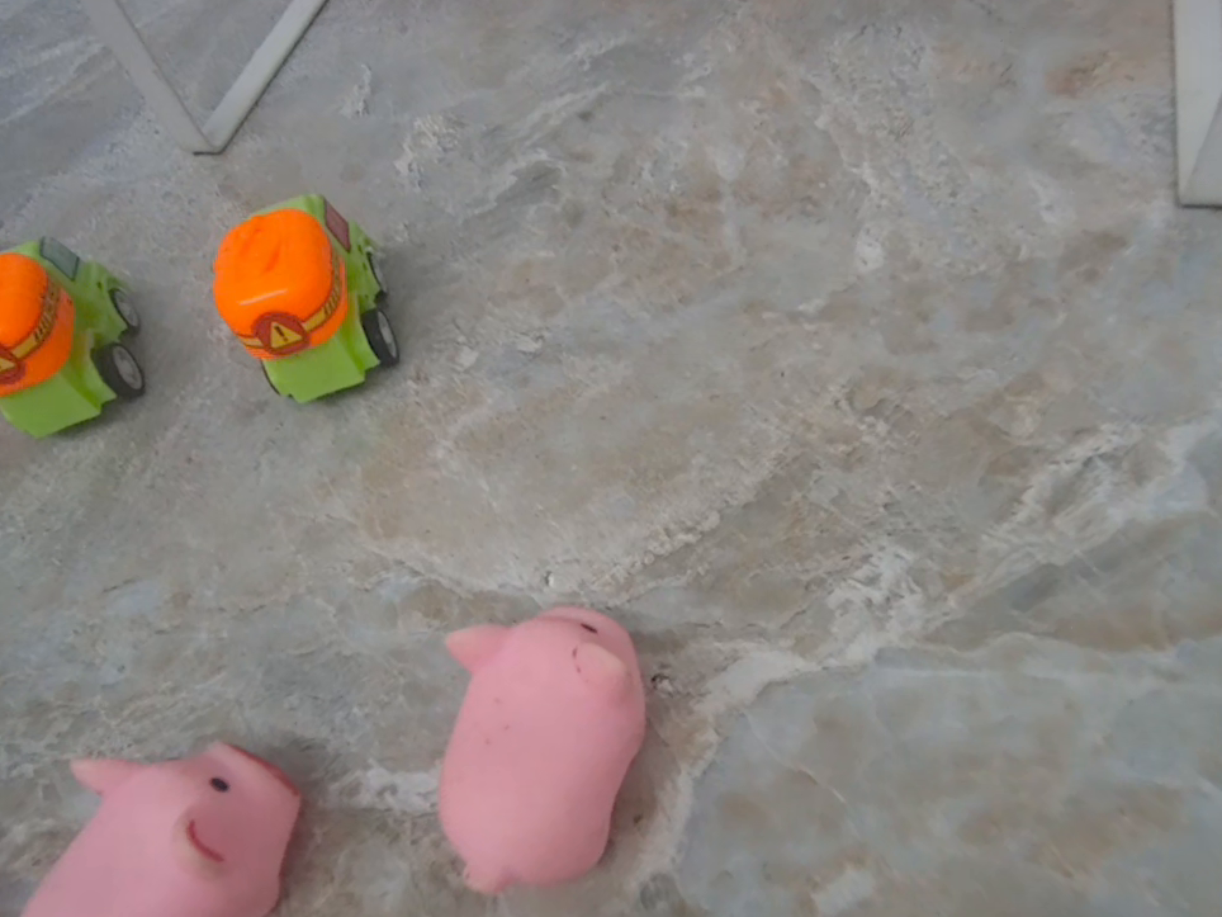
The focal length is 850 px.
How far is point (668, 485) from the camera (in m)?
0.186
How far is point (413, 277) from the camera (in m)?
0.230
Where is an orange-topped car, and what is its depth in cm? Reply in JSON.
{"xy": [33, 317], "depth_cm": 19.5}
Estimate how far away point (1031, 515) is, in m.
0.170
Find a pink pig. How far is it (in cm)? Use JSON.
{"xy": [549, 729], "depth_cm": 13.6}
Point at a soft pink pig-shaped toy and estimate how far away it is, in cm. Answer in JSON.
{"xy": [169, 873], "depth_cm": 13.5}
